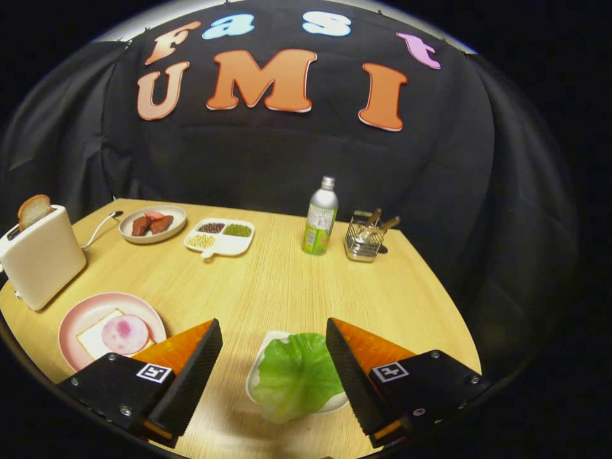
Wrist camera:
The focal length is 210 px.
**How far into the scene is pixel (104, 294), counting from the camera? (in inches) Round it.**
about 8 in

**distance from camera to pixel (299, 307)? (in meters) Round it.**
about 0.32 m

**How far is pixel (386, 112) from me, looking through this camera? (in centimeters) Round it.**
about 57 cm

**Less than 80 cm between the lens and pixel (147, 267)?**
yes

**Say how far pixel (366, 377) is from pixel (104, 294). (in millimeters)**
about 378 mm

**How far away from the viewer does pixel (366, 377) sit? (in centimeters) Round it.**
about 7 cm

